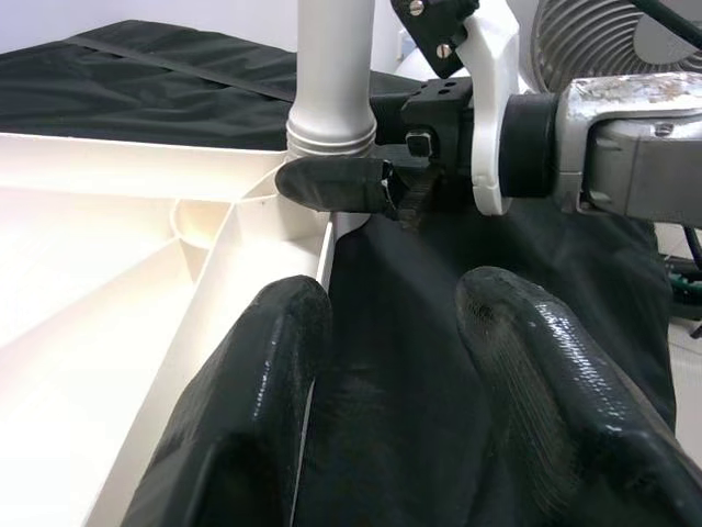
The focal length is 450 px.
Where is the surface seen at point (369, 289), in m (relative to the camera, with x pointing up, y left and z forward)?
(-0.015, -0.008, 0.234)

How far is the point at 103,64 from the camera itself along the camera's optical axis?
1.537ft

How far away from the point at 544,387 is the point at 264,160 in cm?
20.1

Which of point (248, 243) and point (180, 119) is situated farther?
point (180, 119)

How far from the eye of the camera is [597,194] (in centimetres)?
16.9

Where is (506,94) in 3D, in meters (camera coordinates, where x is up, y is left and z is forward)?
(0.064, -0.059, 0.173)

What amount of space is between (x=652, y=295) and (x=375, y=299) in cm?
15.3

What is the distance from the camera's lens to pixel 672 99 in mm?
151

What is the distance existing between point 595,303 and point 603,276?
2.2 centimetres

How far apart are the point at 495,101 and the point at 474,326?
11.0cm

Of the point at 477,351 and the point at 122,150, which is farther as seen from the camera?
the point at 122,150

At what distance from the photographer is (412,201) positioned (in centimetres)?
19.0

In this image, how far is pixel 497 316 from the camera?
0.079 meters

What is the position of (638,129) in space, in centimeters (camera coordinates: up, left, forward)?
(4.5, -9.7, 15.2)

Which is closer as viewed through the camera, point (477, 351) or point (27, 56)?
point (477, 351)

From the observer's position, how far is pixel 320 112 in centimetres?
19.6

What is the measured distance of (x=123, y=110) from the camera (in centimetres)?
39.2

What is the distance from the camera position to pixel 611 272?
253mm

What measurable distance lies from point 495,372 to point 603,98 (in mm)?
131

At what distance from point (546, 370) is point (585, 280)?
8.32 inches

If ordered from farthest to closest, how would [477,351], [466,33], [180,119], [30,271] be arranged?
[180,119] > [30,271] > [466,33] > [477,351]

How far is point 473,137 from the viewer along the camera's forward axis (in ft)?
0.594

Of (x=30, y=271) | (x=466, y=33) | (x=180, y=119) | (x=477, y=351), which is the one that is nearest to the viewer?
(x=477, y=351)
